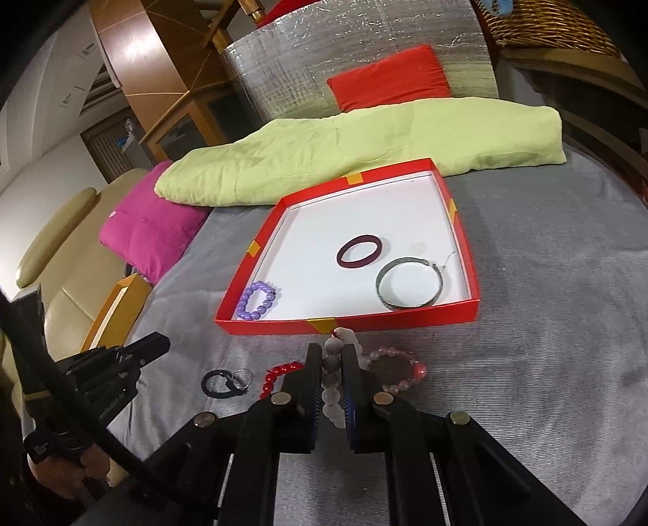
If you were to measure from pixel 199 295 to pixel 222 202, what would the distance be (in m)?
0.224

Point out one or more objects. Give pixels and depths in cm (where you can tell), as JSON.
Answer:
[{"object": "red bead bracelet", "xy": [280, 372]}, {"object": "red box", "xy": [365, 323], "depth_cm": 19.8}, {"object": "white bead bracelet", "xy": [333, 378]}, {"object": "purple bead bracelet", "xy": [257, 302]}, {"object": "maroon ring", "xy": [359, 252]}, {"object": "silver bangle", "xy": [409, 289]}]

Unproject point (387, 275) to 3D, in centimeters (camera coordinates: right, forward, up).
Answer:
(5.7, 23.6, 0.9)

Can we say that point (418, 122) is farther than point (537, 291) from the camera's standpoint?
Yes

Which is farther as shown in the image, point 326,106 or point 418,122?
point 326,106

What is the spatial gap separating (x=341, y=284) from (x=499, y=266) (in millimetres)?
161

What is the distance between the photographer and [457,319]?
0.177 m

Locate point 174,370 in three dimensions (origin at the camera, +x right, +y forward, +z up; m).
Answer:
(-0.204, 0.271, -0.113)

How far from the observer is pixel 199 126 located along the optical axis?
74.1 cm

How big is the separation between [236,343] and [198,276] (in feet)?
0.713

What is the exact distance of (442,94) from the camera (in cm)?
54.7

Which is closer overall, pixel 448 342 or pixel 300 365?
pixel 448 342

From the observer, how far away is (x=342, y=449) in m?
0.149

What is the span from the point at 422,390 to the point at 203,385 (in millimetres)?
223

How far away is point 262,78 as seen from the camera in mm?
726

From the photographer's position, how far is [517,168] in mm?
285

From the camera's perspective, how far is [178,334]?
0.320m

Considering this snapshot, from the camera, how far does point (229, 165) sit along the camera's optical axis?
1.468 ft
